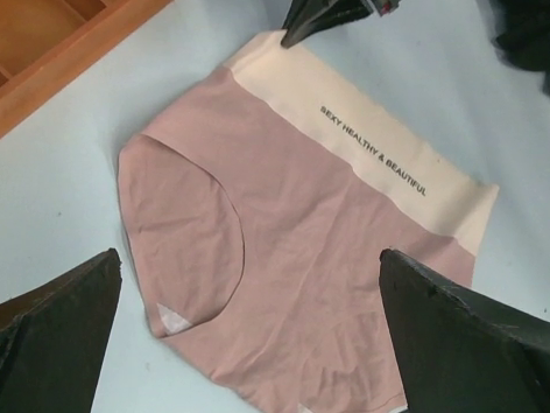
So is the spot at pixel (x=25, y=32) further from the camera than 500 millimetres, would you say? No
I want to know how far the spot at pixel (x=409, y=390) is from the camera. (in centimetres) Approx. 12.2 centimetres
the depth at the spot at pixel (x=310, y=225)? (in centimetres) Approx. 38.5 centimetres
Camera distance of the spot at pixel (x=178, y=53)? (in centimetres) Approx. 37.6 centimetres
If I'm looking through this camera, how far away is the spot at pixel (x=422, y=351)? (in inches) Approx. 4.4 inches
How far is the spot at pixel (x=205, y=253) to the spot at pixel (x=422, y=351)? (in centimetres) Approx. 25.3 centimetres
